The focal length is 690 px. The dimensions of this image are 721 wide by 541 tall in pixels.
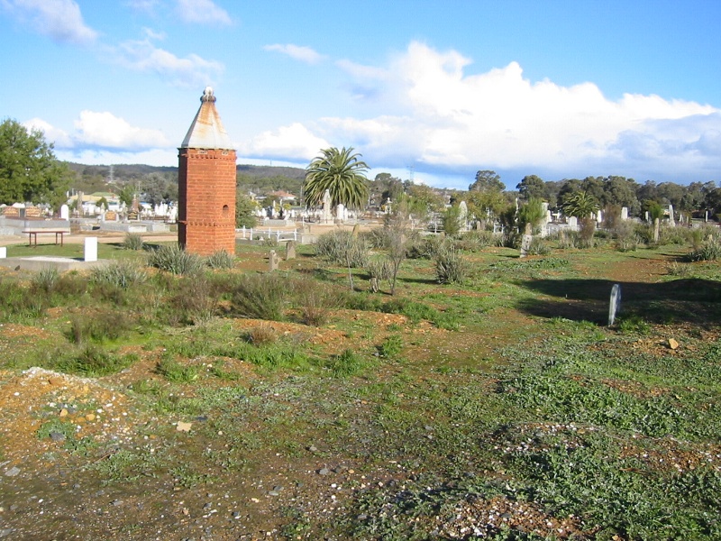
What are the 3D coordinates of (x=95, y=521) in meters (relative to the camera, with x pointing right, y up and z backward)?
(-1.79, -1.70, -4.66)

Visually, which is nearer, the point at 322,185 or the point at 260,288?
the point at 260,288

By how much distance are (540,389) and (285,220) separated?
4503 centimetres

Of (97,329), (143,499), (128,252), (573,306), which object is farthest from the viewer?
(128,252)

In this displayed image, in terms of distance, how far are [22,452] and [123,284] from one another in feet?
28.3

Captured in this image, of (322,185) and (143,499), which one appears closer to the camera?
(143,499)

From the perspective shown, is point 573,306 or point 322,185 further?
point 322,185

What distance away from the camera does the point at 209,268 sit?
18.7 m

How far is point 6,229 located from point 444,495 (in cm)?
3430

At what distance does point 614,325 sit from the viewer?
12.4 metres

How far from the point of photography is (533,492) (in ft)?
16.4

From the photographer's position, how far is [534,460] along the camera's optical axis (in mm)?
5680

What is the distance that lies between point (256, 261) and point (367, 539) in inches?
718

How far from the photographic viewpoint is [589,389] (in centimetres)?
782

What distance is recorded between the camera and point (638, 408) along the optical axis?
7152mm

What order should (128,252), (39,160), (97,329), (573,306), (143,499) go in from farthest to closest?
(39,160), (128,252), (573,306), (97,329), (143,499)

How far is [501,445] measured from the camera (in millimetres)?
6098

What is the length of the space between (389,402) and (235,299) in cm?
579

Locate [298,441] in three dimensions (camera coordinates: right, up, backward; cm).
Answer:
(-56, -156, -629)

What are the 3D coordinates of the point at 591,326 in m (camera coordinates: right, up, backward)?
(4.15, -1.01, -12.38)

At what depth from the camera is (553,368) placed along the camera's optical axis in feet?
29.5

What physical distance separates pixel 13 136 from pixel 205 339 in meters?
35.2

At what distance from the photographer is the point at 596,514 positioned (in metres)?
4.60
